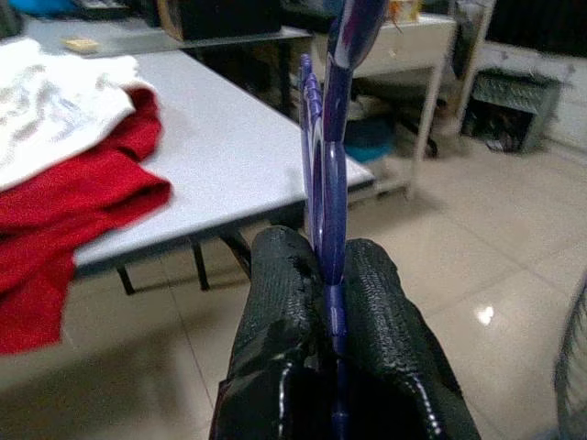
Length of the straight line joining the spot at pixel x=139, y=134 and the spot at pixel x=293, y=293 (centimetres)? Round it. -> 38
Length of the straight line joining the spot at pixel x=330, y=194 and the spot at pixel x=19, y=324 (centimetres)? Round it. -> 24
Length of the straight line joining the spot at pixel x=227, y=142 and the spot at pixel x=142, y=142 (centimetres)? Round it. -> 9
I want the one farther from the camera, the spot at pixel x=139, y=134 or the spot at pixel x=330, y=194. -> spot at pixel x=139, y=134
